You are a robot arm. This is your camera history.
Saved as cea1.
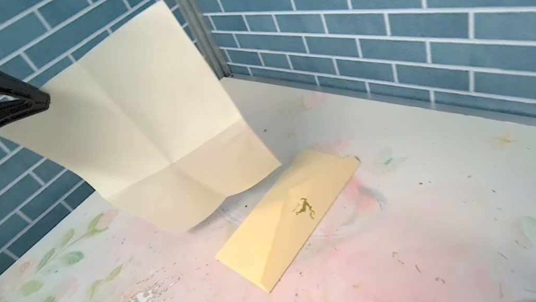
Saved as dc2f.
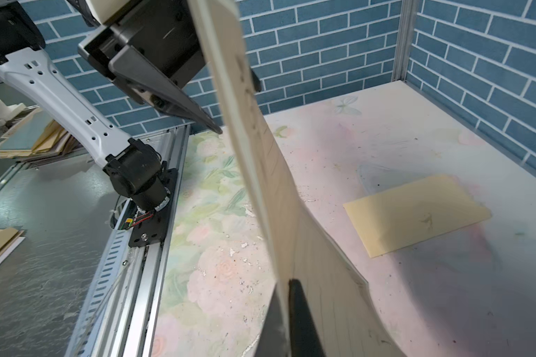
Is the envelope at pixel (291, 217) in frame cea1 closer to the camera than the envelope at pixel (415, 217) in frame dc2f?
No
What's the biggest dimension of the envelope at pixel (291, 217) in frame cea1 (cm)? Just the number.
22
